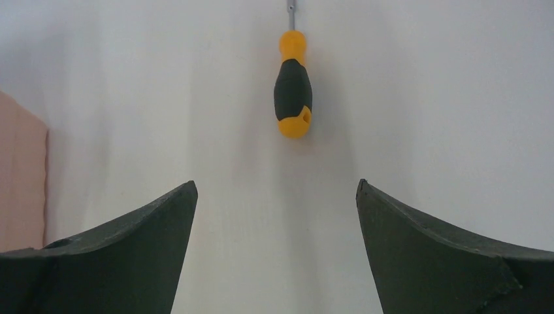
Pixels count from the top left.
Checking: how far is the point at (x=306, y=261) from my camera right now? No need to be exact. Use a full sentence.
The camera's distance to the point at (x=306, y=261) comes out to 0.19 metres.

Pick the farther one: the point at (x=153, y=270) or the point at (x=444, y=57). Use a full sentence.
Of the two, the point at (x=153, y=270) and the point at (x=444, y=57), the farther is the point at (x=444, y=57).

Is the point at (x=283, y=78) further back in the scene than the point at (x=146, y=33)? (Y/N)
N

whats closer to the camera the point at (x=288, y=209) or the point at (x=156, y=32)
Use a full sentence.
Between the point at (x=288, y=209) and the point at (x=156, y=32), the one closer to the camera is the point at (x=288, y=209).

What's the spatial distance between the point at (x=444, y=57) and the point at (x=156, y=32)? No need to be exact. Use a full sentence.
Measured in 3D, the distance from the point at (x=444, y=57) to the point at (x=156, y=32) is 0.30 metres.

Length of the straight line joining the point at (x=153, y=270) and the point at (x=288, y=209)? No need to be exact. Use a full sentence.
The estimated distance from the point at (x=288, y=209) to the point at (x=153, y=270) is 0.12 metres.

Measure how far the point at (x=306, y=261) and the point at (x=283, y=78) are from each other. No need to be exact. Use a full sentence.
The actual distance between the point at (x=306, y=261) and the point at (x=283, y=78) is close to 0.14 metres.

